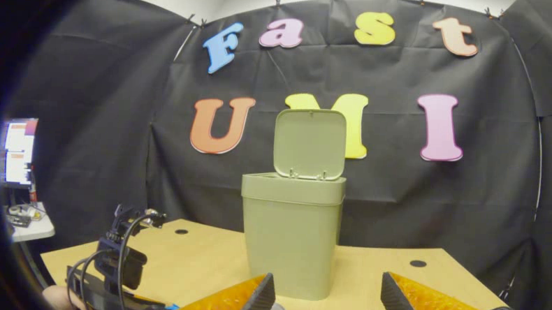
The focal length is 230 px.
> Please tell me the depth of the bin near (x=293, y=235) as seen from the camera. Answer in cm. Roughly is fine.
39 centimetres.
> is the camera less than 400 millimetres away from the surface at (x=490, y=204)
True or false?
False.
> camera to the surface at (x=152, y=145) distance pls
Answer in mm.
1058 millimetres.
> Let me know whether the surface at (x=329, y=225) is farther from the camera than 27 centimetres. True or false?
True.
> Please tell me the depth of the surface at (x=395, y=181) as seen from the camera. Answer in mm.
721 millimetres.
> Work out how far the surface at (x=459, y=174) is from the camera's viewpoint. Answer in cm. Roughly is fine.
61 centimetres.
